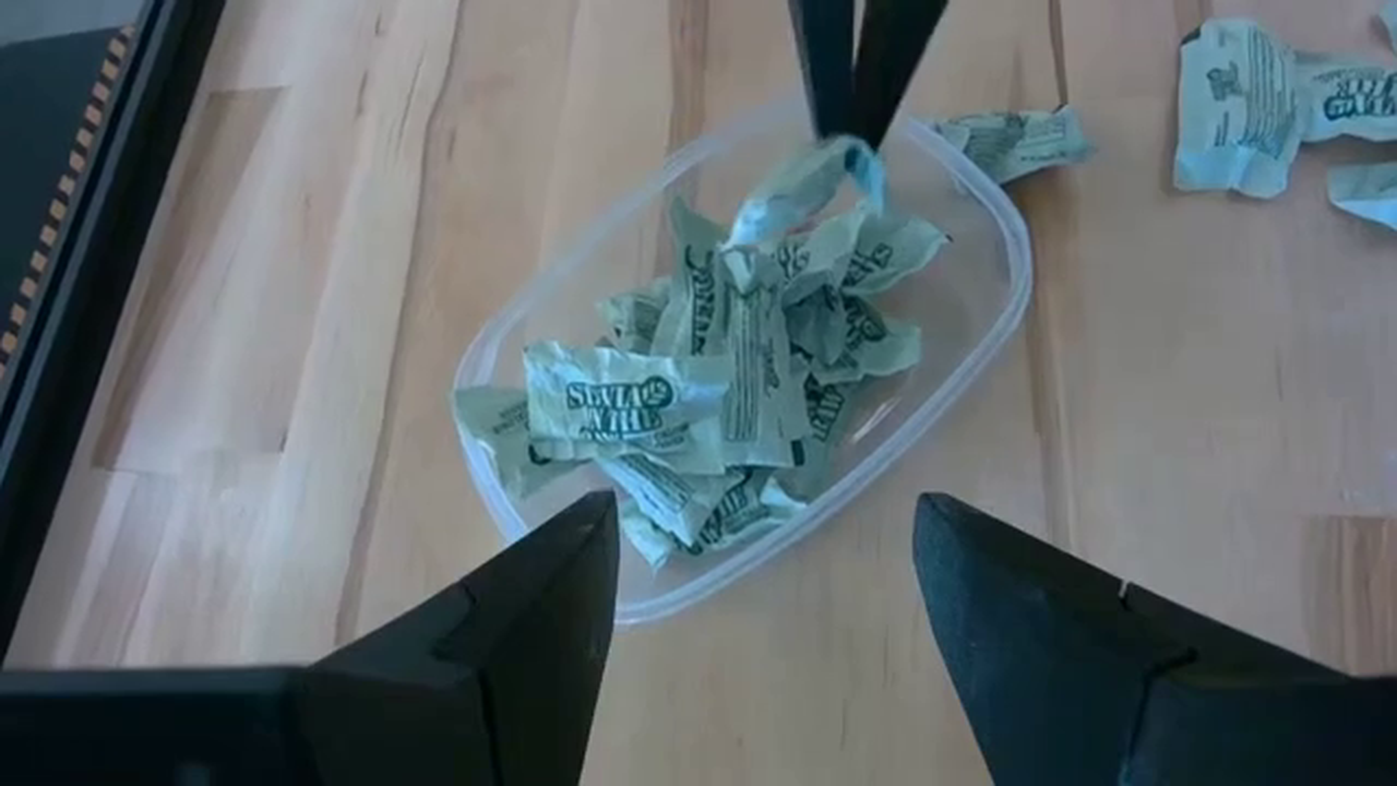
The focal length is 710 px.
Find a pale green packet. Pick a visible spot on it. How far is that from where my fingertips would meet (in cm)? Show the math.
Where the fingertips would meet: at (770, 523), depth ≈ 11.0 cm
Pale green packet: at (487, 407), depth ≈ 18.2 cm
Forward = object depth − fingertip depth = 18.2 − 11.0 = 7.2 cm
Right of the fingertips ≈ -6.6 cm
Down from the fingertips ≈ -1.7 cm
Distance = √(forward² + right² + down²) = √(7.2² + (-6.6)² + (-1.7)²) = 9.9 cm
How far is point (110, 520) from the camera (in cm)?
25.6
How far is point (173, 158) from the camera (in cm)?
30.4
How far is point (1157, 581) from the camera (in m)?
0.177
